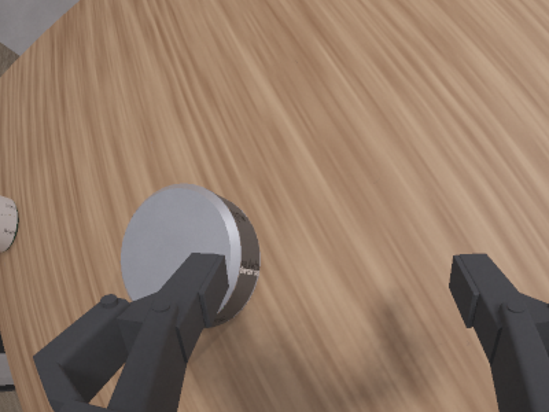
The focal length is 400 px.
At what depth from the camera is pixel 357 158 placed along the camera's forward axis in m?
0.23

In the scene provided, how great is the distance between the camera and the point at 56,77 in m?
0.36

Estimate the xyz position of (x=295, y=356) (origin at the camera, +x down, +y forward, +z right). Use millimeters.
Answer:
(86, 217, 10)

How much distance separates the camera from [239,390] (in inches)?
8.84

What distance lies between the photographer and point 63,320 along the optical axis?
0.941 feet

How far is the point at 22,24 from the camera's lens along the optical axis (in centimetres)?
51.2

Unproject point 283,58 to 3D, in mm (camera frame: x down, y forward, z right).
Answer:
(-103, 265, 5)

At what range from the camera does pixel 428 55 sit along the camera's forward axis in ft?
0.74

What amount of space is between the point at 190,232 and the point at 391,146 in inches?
4.96

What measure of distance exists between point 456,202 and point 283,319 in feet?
0.39

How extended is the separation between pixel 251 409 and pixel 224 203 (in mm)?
124

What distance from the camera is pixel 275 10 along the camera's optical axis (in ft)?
0.91

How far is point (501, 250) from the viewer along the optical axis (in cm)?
18.9
